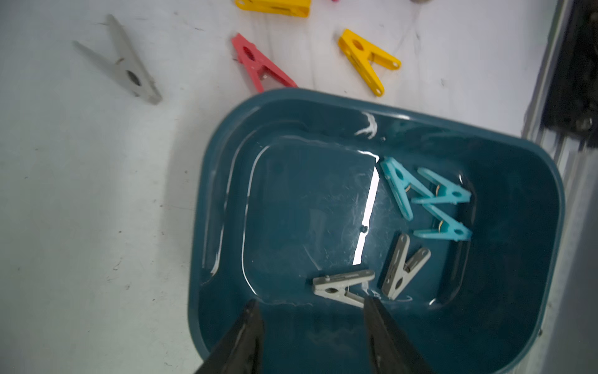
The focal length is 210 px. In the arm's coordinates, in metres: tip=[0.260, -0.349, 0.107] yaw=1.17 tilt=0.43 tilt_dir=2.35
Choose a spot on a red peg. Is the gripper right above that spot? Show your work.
Red peg: at (258, 65)
Spot straight below the gripper: (289, 243)
Gap right in the picture: about -0.021 m
Gap up in the picture: about 0.129 m
Picture right, in the arm's axes = (cos(yaw), sin(yaw)) = (cos(1.17), sin(1.17)) = (0.390, 0.921)
Picture up, in the arm's axes = (-sin(yaw), cos(yaw)) = (-0.921, 0.390)
Move = gap right * picture right + gap up * picture up = -0.021 * (0.390, 0.921) + 0.129 * (-0.921, 0.390) = (-0.127, 0.031) m
Target = tip + move = (0.260, -0.349) + (-0.127, 0.031) = (0.133, -0.318) m
Length of the move = sqrt((-0.127)^2 + 0.031^2) = 0.131 m
Lined up (within 0.02 m)? 0.131 >= 0.02, so no
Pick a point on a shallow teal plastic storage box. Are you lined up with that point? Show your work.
Shallow teal plastic storage box: at (287, 225)
Spot straight below the gripper: (289, 243)
Gap right in the picture: about -0.001 m
Gap up in the picture: about 0.015 m
Picture right, in the arm's axes = (cos(yaw), sin(yaw)) = (cos(1.17), sin(1.17)) = (0.390, 0.921)
Picture up, in the arm's axes = (-sin(yaw), cos(yaw)) = (-0.921, 0.390)
Move = gap right * picture right + gap up * picture up = -0.001 * (0.390, 0.921) + 0.015 * (-0.921, 0.390) = (-0.014, 0.005) m
Target = tip + move = (0.260, -0.349) + (-0.014, 0.005) = (0.246, -0.344) m
Length of the move = sqrt((-0.014)^2 + 0.005^2) = 0.015 m
Lined up (within 0.02 m)? 0.015 < 0.02, so yes
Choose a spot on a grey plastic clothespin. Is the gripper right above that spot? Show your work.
Grey plastic clothespin: at (127, 72)
Spot straight below the gripper: (289, 243)
Gap right in the picture: about -0.112 m
Gap up in the picture: about 0.124 m
Picture right, in the arm's axes = (cos(yaw), sin(yaw)) = (cos(1.17), sin(1.17)) = (0.390, 0.921)
Picture up, in the arm's axes = (-sin(yaw), cos(yaw)) = (-0.921, 0.390)
Move = gap right * picture right + gap up * picture up = -0.112 * (0.390, 0.921) + 0.124 * (-0.921, 0.390) = (-0.158, -0.055) m
Target = tip + move = (0.260, -0.349) + (-0.158, -0.055) = (0.102, -0.404) m
Length of the move = sqrt((-0.158)^2 + (-0.055)^2) = 0.167 m
Lined up (within 0.02 m)? 0.167 >= 0.02, so no
